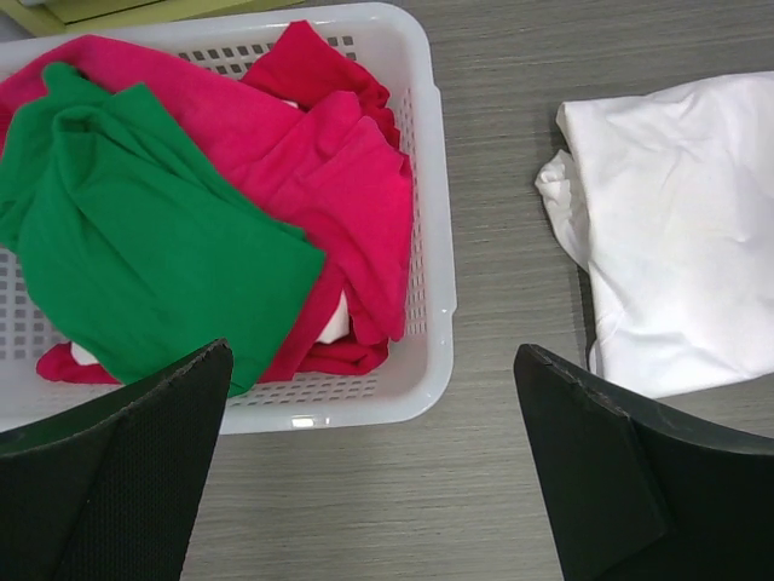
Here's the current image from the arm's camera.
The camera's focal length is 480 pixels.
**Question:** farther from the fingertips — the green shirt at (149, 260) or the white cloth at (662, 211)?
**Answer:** the white cloth

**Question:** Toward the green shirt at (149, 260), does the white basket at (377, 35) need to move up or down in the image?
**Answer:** down

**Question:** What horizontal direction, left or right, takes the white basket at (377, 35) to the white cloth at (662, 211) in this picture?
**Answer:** right

